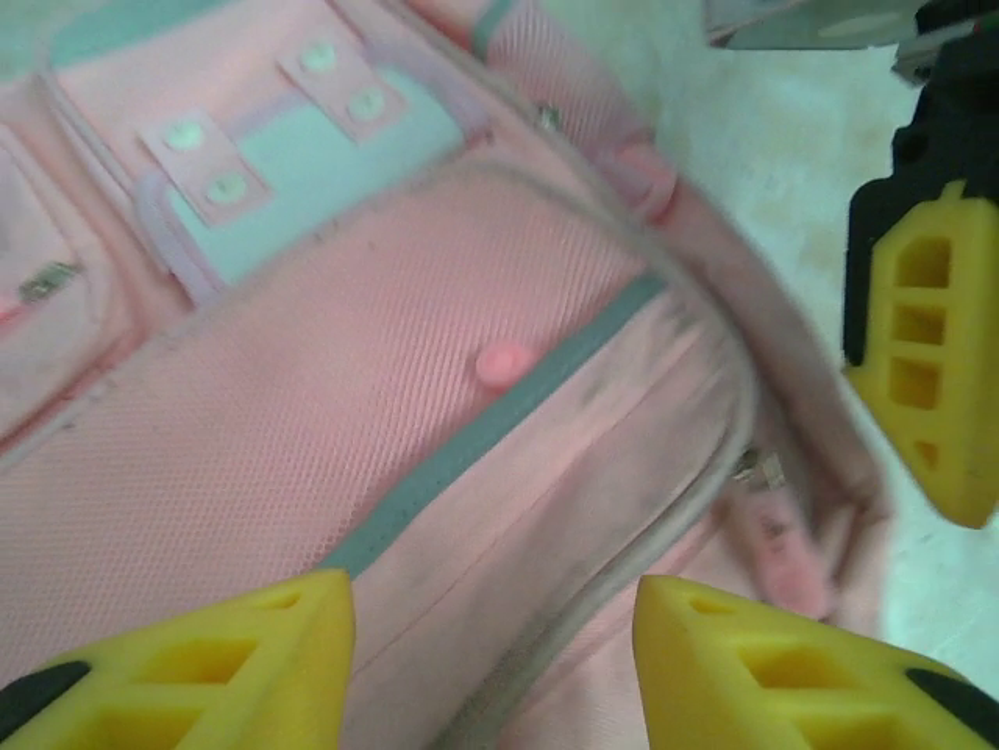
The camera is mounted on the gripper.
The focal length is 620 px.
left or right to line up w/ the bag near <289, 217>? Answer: left
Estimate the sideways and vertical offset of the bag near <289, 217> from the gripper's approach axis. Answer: left 7.1 cm; up 2.9 cm
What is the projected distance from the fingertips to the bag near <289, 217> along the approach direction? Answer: ~14.4 cm
